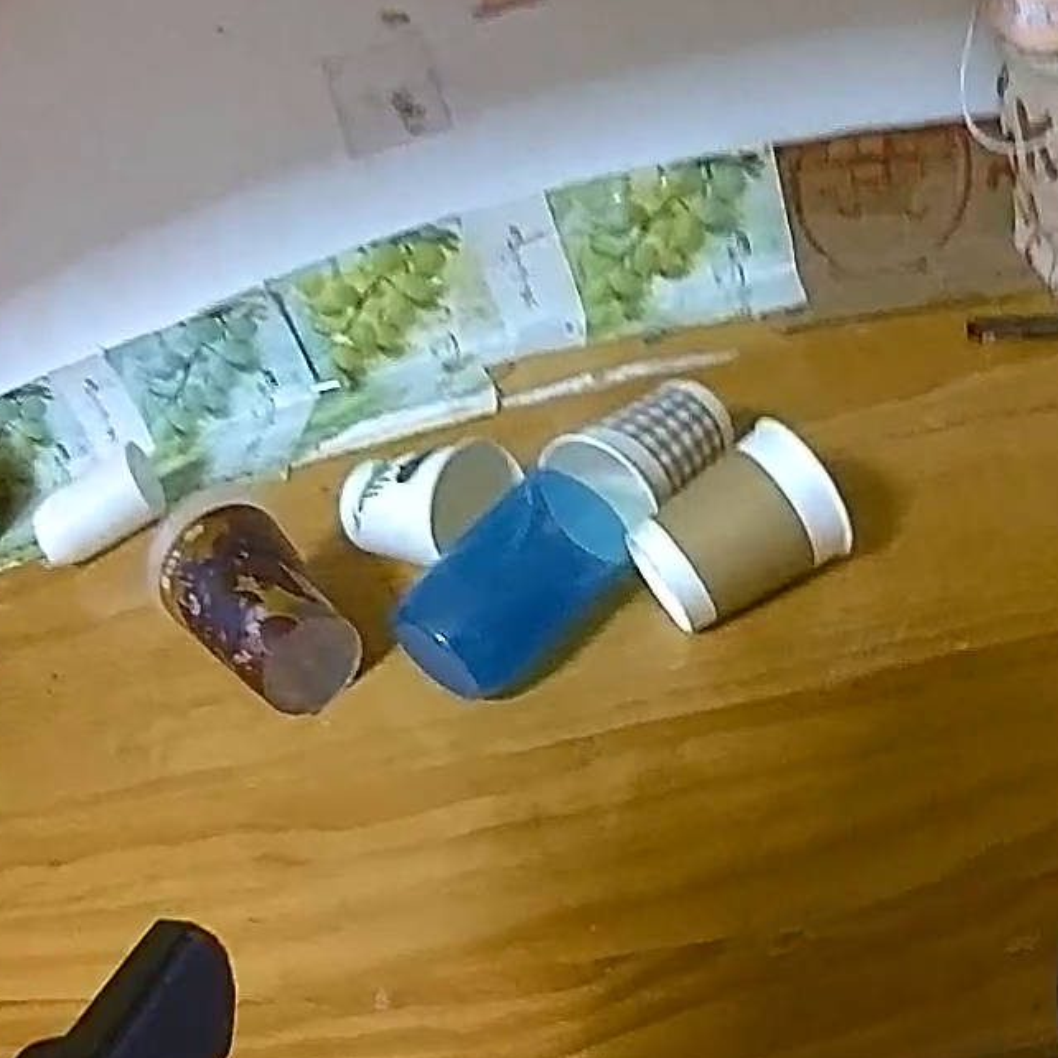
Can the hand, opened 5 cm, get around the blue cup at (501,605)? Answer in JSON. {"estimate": false}
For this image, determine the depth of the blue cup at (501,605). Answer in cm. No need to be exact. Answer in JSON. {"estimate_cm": 46}
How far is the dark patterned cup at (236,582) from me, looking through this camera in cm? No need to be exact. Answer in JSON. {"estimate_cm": 48}
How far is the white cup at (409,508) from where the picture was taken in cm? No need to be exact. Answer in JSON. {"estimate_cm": 53}
